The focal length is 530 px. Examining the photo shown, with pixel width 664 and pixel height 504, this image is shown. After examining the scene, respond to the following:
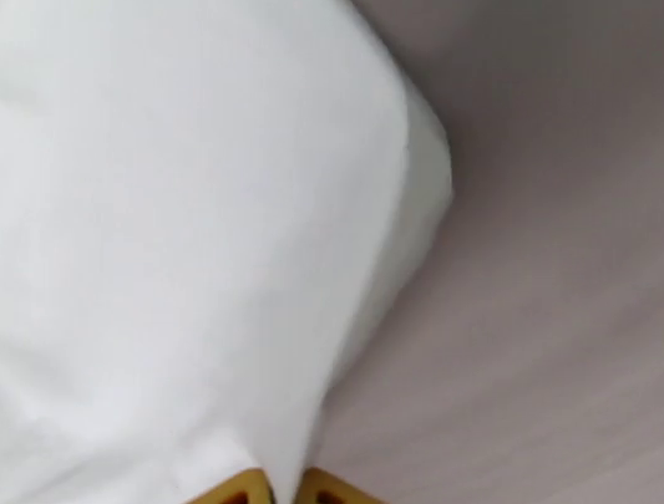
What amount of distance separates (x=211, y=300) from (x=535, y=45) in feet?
0.586

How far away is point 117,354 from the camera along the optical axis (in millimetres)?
285

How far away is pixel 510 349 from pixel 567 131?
77 millimetres

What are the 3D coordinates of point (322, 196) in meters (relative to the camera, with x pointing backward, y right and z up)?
(-0.207, -0.004, 0.022)

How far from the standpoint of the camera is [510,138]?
0.166 metres

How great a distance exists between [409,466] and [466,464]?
0.98 inches

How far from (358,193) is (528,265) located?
0.069 m

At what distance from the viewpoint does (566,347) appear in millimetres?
164

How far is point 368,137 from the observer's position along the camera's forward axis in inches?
7.58

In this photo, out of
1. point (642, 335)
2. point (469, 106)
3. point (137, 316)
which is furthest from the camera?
point (137, 316)

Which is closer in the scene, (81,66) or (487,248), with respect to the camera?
(487,248)

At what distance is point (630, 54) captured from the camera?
5.47 inches

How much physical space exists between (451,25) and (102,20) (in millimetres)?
214

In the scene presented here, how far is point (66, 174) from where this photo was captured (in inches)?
11.75

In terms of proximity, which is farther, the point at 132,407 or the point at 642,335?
the point at 132,407

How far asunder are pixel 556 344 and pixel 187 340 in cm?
17.5

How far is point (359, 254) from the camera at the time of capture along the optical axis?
202 millimetres

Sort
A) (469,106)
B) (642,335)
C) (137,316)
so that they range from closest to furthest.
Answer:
1. (642,335)
2. (469,106)
3. (137,316)

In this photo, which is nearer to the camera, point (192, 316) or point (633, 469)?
point (633, 469)

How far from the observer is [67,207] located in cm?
30.0

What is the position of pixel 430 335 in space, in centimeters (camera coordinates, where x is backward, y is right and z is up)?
(-19.1, 3.6, -3.1)

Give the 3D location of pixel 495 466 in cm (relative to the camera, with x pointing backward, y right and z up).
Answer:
(-18.2, 6.4, -8.2)

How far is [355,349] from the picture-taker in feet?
0.682
